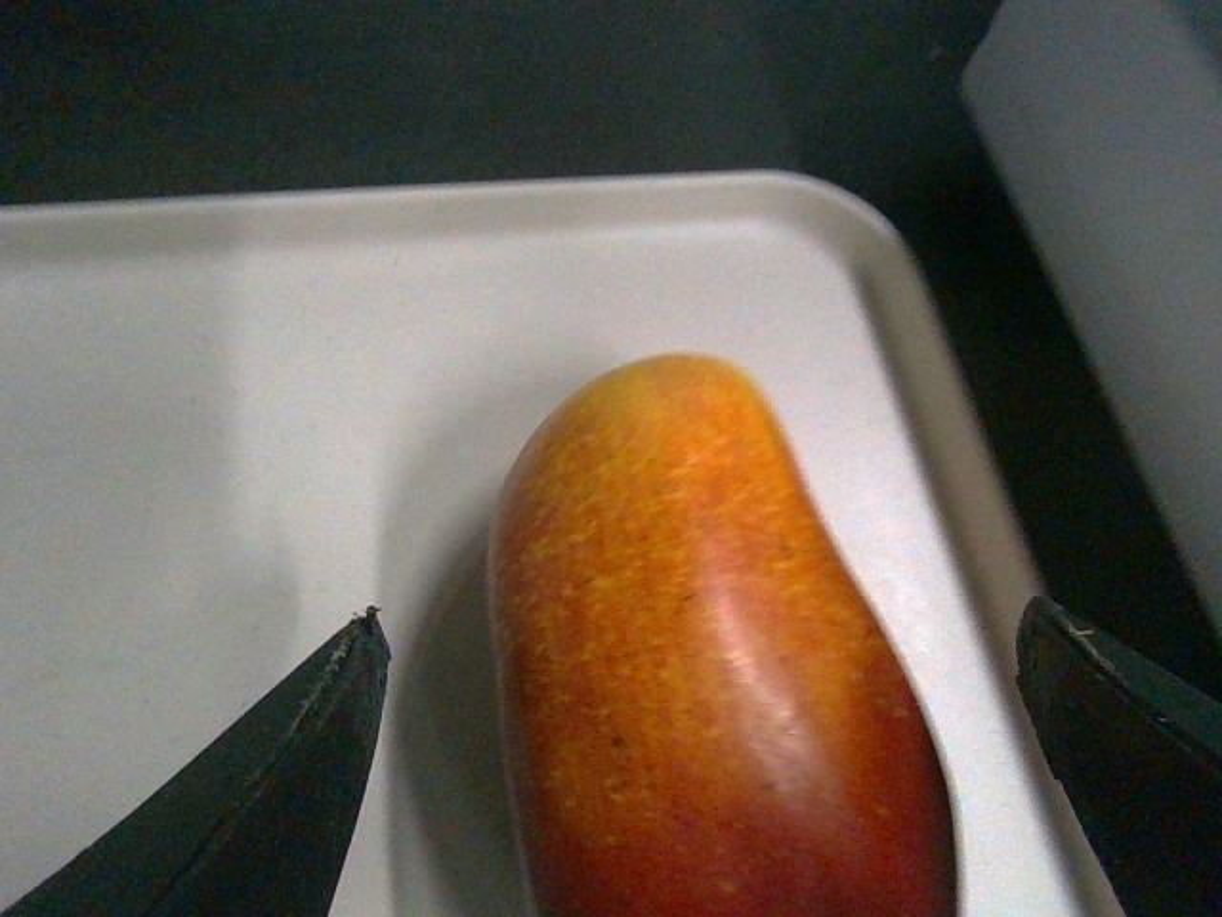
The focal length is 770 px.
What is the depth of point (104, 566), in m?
0.143
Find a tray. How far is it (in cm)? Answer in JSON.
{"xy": [273, 400], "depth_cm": 16.0}
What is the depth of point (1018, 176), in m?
0.180
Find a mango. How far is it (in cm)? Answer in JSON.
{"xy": [722, 753], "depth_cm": 8.5}
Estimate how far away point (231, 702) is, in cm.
13.2
